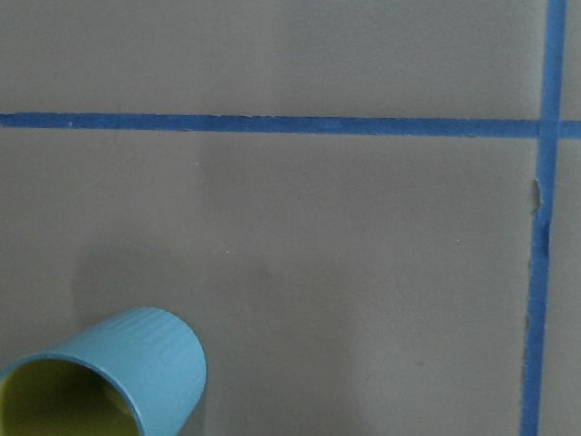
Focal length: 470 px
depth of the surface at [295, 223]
It's 286 millimeters away.
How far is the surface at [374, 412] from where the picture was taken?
About 286 millimeters from the camera.
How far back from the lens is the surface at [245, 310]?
I'd estimate 292 millimeters.
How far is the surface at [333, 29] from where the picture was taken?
Close to 277 millimeters.
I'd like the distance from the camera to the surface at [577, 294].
Somewhere near 269 millimeters.
